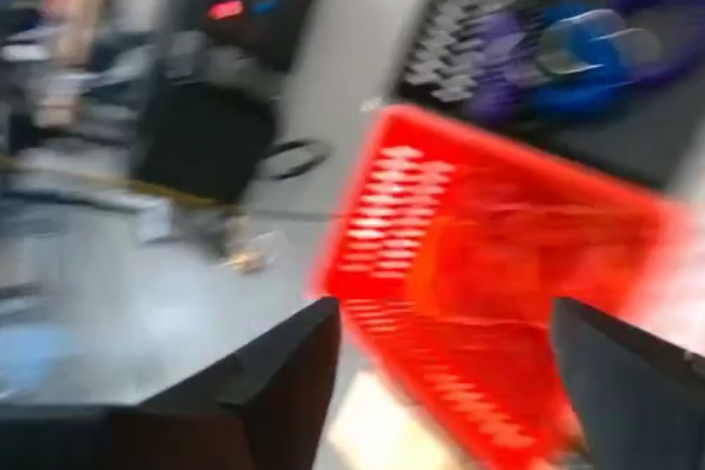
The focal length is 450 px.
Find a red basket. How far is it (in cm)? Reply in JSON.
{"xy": [501, 266], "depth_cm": 24.2}
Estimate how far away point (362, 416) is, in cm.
46.4
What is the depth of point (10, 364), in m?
3.411
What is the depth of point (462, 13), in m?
0.245
